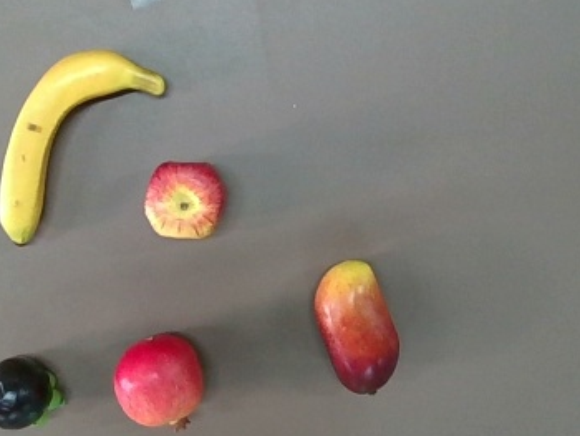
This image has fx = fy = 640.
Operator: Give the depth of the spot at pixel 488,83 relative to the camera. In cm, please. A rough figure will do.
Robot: 56 cm
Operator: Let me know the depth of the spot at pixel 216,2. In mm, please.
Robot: 536 mm
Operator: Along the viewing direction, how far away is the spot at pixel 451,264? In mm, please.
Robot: 594 mm
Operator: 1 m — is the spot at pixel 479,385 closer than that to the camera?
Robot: Yes
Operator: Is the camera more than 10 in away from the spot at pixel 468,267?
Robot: Yes
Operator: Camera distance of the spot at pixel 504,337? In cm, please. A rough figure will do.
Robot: 61 cm
